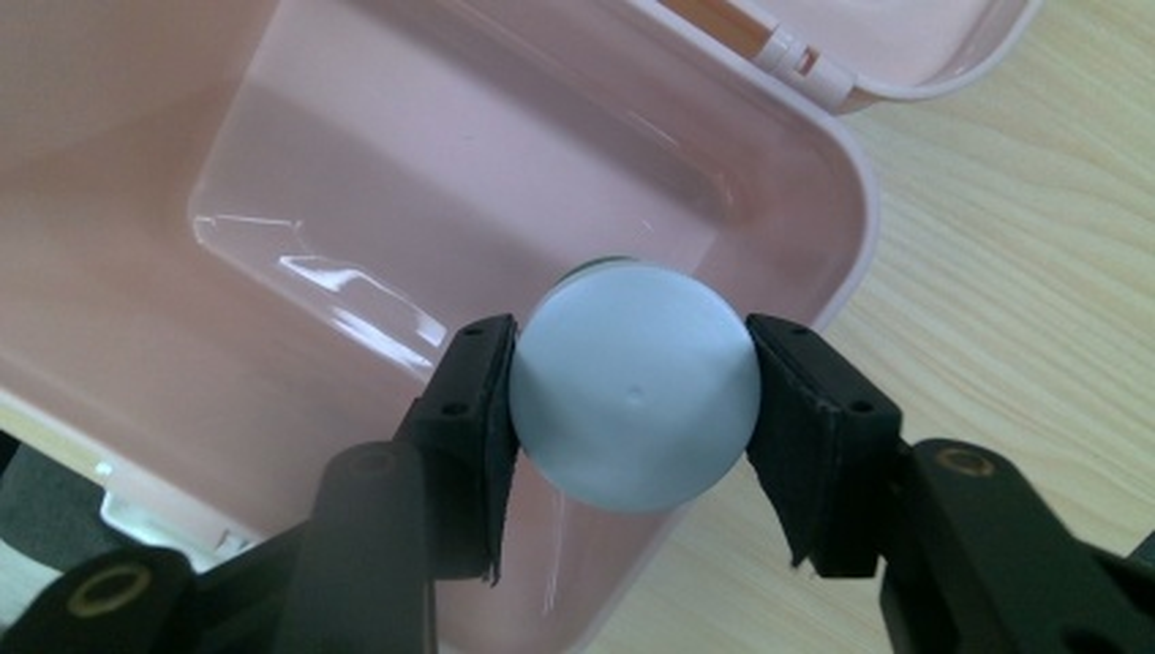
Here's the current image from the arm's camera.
What's the white ball located at [636, 388]'s width?
[a] 7.9 cm
[b] 5.6 cm
[c] 3.9 cm
[d] 11.2 cm
-> [c]
